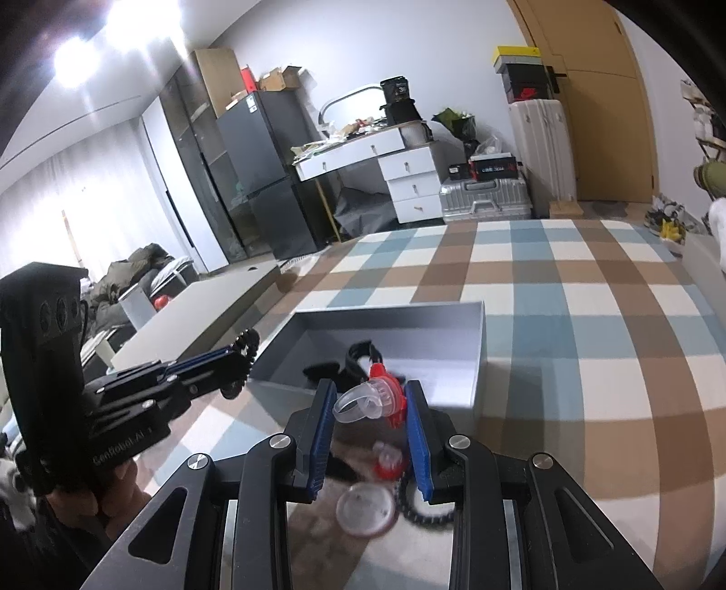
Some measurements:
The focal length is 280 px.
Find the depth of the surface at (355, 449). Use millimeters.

201 mm.

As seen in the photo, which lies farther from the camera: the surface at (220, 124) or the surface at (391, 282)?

The surface at (220, 124).

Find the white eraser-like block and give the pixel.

White eraser-like block not found.

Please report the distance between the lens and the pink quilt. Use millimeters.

Not in the image.

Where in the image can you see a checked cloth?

(590, 318)

